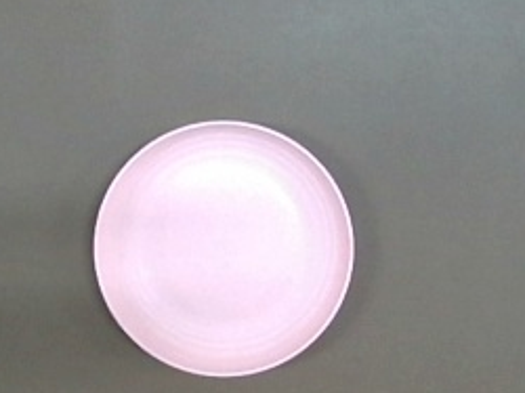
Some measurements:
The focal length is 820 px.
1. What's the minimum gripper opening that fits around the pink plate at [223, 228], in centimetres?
around 19.8 cm
